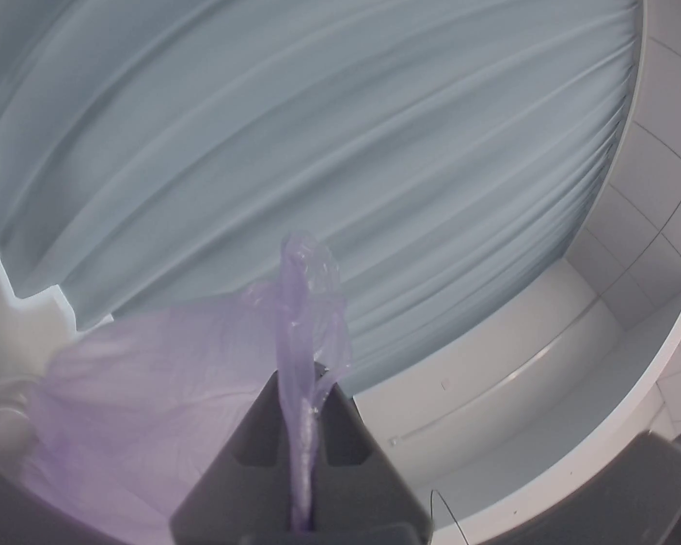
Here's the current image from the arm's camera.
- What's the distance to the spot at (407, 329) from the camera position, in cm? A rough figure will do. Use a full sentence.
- From the lens, the spot at (407, 329) is about 140 centimetres away.
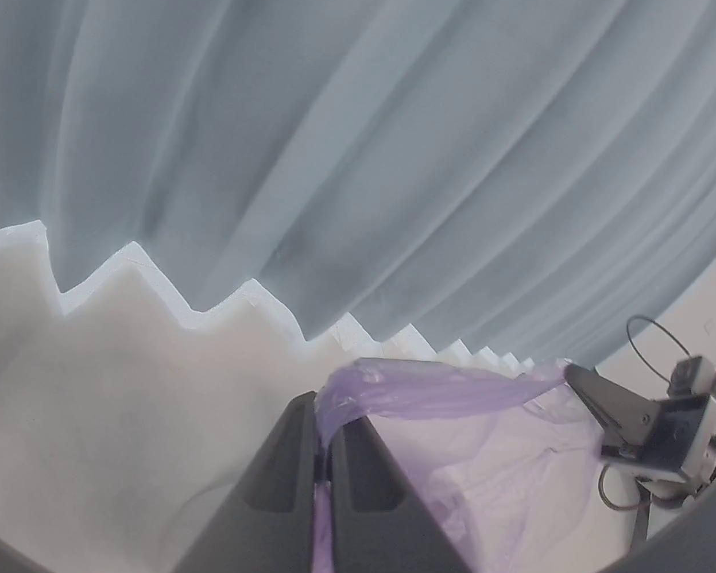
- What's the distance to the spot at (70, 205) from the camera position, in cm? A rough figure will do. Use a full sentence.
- From the lens, the spot at (70, 205) is about 19 centimetres away.
